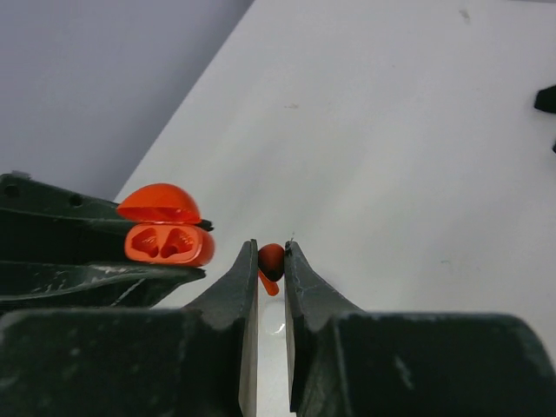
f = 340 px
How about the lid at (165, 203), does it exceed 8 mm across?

Yes

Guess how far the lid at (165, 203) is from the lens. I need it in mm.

168

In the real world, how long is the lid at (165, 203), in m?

0.038

